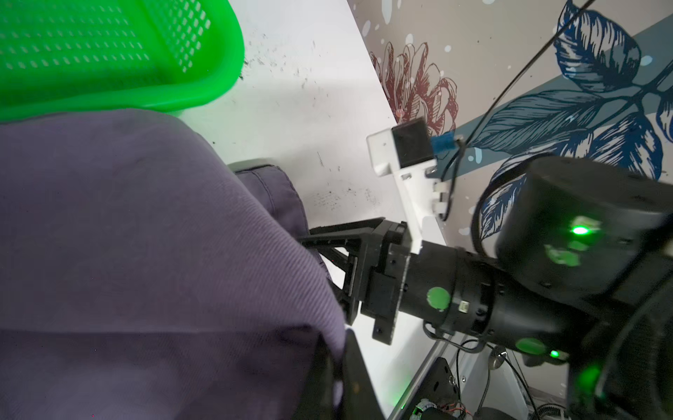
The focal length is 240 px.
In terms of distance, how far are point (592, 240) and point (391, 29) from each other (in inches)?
20.60

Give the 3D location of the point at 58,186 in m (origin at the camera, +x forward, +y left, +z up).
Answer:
(0.114, 0.134, 0.009)

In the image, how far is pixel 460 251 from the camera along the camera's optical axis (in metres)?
0.18

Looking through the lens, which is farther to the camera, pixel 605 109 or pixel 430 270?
pixel 605 109

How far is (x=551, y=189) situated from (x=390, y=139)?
0.313 ft

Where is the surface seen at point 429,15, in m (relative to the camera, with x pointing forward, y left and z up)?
(0.429, -0.172, 0.325)

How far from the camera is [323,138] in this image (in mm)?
354

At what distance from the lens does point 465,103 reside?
1.424ft

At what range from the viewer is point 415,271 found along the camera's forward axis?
0.17 m

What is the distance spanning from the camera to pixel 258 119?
297 millimetres

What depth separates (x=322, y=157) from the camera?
34.5 cm

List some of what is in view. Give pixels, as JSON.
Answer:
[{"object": "cloth", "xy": [145, 254]}]

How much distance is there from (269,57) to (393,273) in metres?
0.32

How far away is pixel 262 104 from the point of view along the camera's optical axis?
0.30 metres

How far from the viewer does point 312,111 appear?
353mm

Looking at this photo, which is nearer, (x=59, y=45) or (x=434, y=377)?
(x=59, y=45)

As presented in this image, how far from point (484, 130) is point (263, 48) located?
389mm
